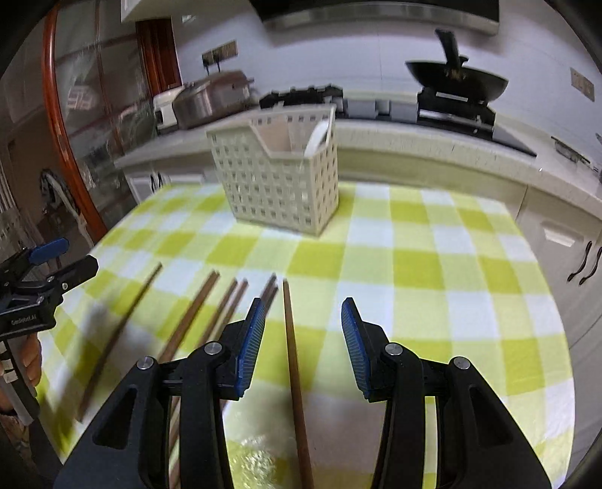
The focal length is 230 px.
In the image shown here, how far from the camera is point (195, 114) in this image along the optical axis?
28.54 inches

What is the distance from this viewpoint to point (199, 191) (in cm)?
47.0

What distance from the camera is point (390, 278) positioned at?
0.227m

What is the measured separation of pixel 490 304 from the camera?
177 millimetres

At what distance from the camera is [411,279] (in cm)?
22.1

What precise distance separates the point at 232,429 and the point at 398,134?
1.412 feet

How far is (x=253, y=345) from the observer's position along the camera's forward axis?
0.296 ft

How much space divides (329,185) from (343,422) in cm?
25.4

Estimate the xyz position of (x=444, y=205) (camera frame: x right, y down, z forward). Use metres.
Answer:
(0.224, -0.069, 0.316)

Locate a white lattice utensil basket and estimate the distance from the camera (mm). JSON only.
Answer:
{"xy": [278, 181], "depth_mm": 260}

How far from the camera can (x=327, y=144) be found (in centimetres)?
24.7

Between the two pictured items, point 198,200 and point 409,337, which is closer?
point 409,337

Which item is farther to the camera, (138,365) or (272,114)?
(272,114)

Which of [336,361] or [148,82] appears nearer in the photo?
[336,361]

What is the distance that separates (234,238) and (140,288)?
155 mm

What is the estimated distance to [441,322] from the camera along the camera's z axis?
178mm

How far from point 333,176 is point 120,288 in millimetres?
346

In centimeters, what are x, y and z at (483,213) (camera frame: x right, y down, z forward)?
(29.2, -5.8, 29.0)
